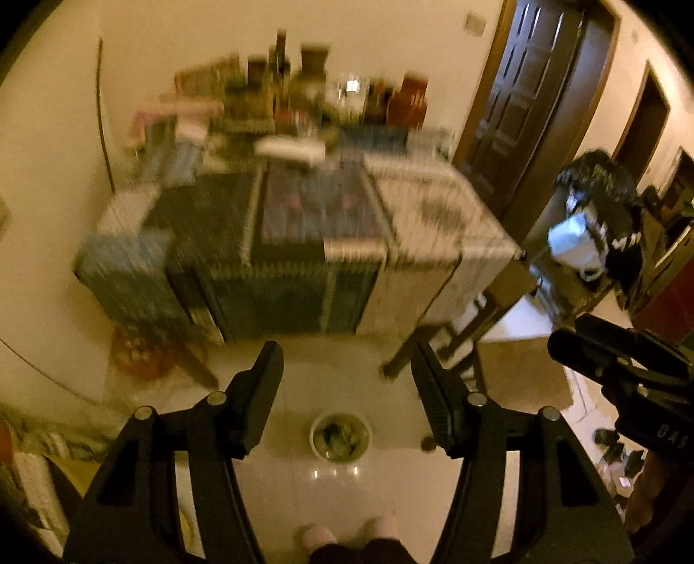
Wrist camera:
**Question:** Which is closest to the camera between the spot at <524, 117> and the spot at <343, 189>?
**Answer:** spot at <343, 189>

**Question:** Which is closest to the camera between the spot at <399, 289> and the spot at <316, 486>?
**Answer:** spot at <399, 289>

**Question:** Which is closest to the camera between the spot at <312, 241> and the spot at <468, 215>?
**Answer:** spot at <312, 241>

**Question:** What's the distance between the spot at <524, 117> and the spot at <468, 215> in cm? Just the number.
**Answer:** 154.7

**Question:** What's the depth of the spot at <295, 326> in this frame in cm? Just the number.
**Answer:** 45.5

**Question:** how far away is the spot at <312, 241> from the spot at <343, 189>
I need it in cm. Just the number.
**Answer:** 14.1

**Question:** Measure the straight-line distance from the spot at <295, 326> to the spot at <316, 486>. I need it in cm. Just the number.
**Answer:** 63.3

